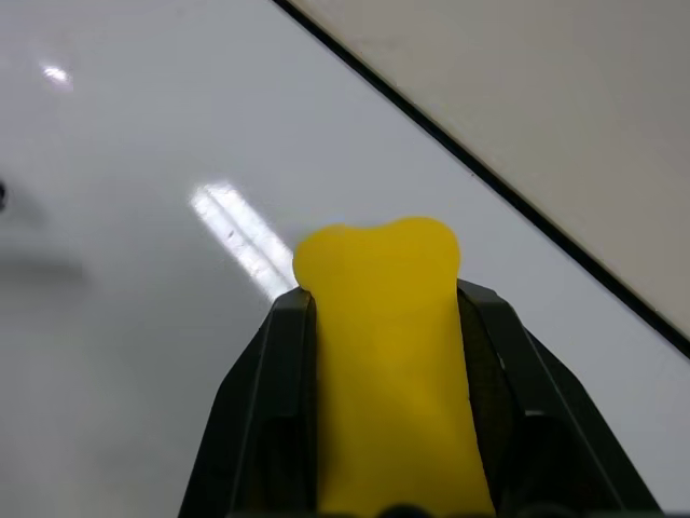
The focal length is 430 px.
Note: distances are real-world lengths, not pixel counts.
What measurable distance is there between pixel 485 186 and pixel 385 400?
3.17 inches

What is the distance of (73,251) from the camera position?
12.4cm

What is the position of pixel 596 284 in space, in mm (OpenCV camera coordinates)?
(75, 8, 122)

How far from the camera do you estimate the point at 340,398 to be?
0.08 meters

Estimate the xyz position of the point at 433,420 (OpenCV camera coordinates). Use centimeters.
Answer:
(1.7, 3.0, 7.7)

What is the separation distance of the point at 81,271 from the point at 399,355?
9.6 cm

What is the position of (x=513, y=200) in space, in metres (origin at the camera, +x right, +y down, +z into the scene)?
(0.055, -0.018, 0.133)

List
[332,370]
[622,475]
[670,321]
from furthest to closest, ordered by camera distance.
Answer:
[670,321]
[332,370]
[622,475]

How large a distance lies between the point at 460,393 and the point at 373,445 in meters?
0.02

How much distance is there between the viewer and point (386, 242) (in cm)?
9.4

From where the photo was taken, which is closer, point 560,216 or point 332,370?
point 332,370

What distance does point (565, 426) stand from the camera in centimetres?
6.1

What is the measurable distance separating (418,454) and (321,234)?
49 mm

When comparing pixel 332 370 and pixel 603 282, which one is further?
pixel 603 282

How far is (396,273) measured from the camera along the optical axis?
0.09 meters

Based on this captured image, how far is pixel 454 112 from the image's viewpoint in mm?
146

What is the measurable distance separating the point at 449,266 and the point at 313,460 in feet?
0.16

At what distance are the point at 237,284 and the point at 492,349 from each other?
0.250ft

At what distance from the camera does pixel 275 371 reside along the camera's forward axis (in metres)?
0.07

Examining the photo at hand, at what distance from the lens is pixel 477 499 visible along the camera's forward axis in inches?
2.79

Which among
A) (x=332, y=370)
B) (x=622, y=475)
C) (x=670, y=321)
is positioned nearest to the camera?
(x=622, y=475)

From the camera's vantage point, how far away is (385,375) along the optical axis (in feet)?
0.27
